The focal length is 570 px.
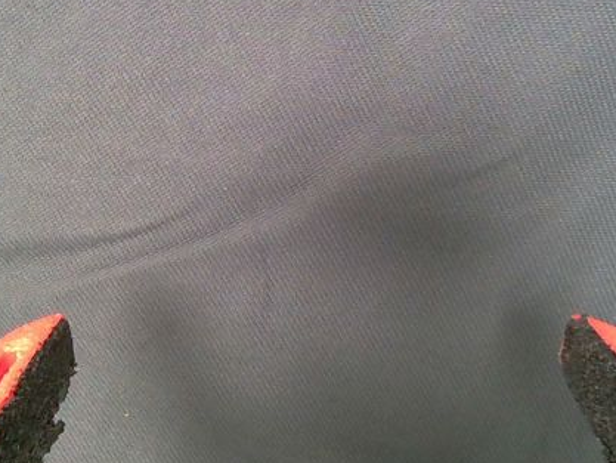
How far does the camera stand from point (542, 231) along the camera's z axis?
0.13 meters

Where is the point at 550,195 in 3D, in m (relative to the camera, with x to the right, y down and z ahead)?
(0.054, -0.008, 0.130)

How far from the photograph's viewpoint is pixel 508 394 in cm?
14.3

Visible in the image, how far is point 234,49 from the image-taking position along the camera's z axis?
0.394 ft

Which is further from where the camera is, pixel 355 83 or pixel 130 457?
pixel 130 457

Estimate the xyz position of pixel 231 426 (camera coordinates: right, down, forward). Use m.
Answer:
(-0.019, 0.049, 0.143)

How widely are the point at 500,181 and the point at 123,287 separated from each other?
90mm

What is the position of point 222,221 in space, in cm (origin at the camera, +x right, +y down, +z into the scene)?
(-2.0, -0.2, 13.0)

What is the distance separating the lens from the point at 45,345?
8.5 centimetres

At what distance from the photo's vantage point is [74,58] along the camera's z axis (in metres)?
0.12

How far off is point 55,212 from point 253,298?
50 mm

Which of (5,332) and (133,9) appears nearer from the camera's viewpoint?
(133,9)

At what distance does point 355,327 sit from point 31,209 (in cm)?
8.0

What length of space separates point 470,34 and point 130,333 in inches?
4.05

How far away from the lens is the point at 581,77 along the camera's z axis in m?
0.12

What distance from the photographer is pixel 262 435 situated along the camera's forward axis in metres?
0.14

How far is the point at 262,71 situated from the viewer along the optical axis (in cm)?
12.2

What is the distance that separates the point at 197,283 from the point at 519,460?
0.09m

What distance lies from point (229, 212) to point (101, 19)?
5.0 cm

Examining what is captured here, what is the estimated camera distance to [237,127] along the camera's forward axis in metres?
0.12

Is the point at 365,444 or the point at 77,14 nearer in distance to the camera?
the point at 77,14
